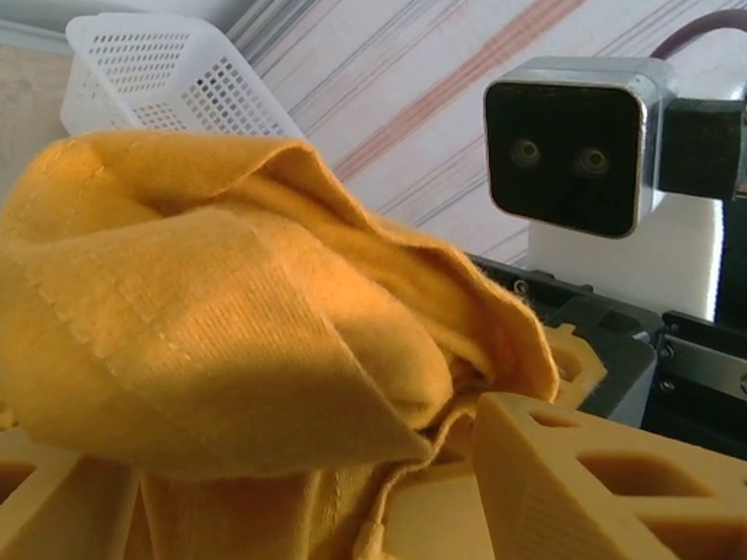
Measured at the fingertips, my distance to the shirt at pixel (x=231, y=319) is 40 mm.
